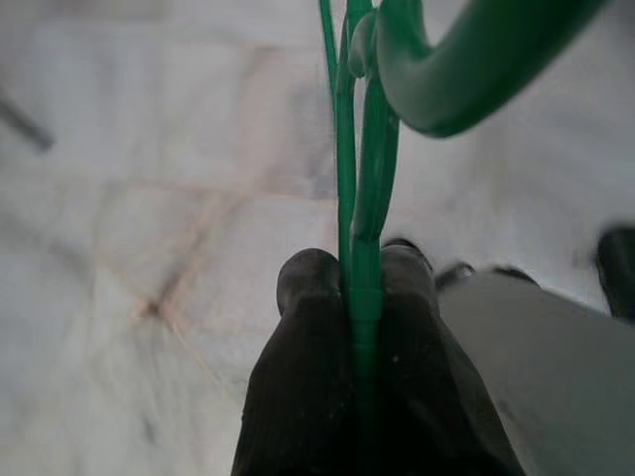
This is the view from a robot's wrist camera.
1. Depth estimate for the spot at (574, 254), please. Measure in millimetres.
541 millimetres
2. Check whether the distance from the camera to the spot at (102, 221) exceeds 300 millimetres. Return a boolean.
true
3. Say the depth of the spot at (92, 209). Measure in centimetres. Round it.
67 centimetres
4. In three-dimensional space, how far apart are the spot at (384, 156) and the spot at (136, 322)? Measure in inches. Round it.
27 inches
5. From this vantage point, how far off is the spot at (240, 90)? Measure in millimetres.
617 millimetres
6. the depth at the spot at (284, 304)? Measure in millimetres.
78 millimetres
